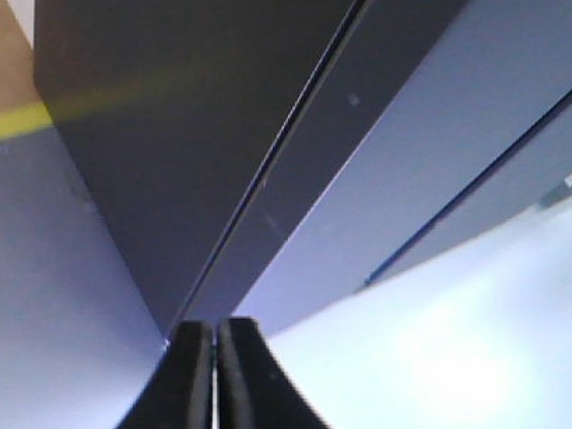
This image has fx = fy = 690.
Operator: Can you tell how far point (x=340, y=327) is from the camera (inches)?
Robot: 53.4 inches.
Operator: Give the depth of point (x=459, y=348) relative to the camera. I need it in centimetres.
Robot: 141.6 centimetres.
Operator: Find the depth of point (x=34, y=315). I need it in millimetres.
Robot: 1172 millimetres.
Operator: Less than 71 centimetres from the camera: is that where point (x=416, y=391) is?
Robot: Nope.
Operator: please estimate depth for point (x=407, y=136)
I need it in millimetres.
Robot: 659 millimetres.
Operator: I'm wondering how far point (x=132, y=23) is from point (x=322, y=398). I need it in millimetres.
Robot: 759 millimetres.
